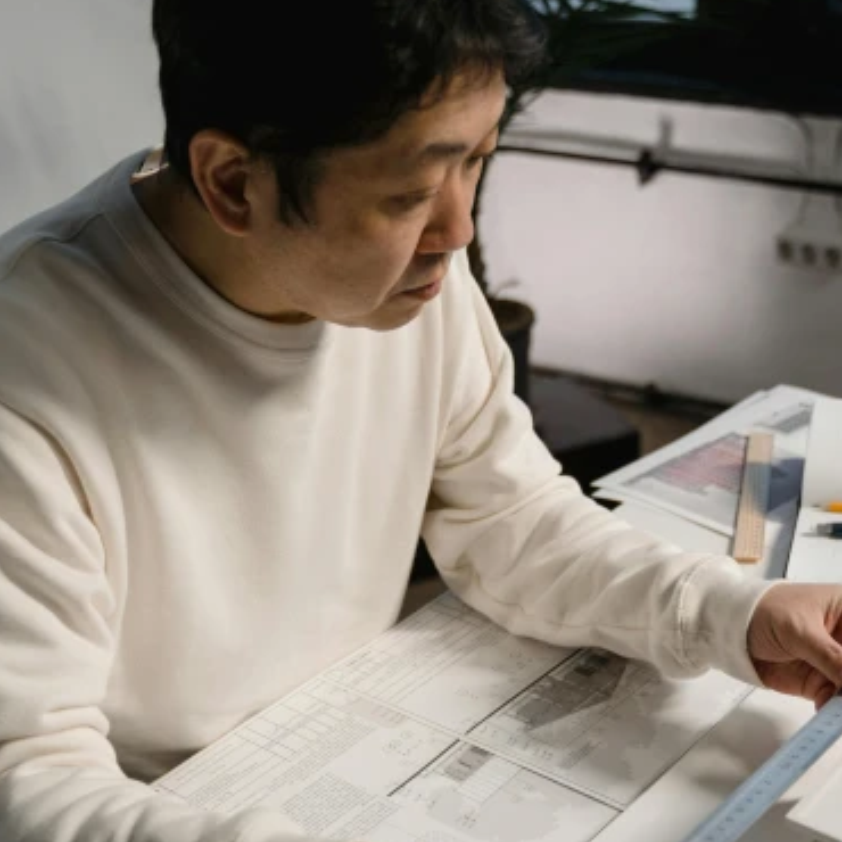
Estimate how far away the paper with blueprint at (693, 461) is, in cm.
146.6
